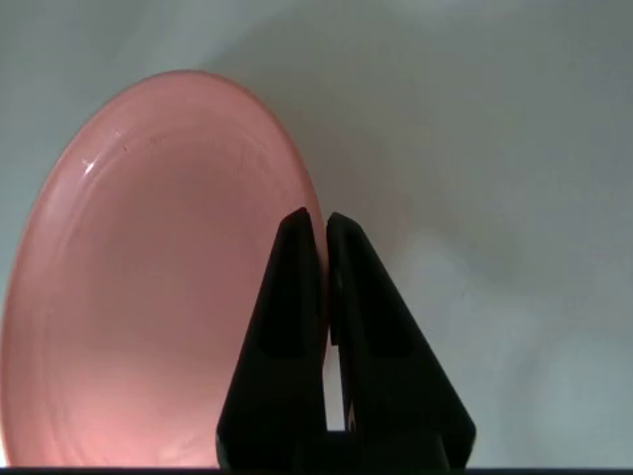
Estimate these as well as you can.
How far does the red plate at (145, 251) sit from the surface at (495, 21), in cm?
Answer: It comes to 14.9 centimetres.
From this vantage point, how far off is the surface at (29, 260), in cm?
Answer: It's roughly 18.1 centimetres from the lens.
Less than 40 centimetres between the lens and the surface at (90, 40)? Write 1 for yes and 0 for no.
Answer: 1
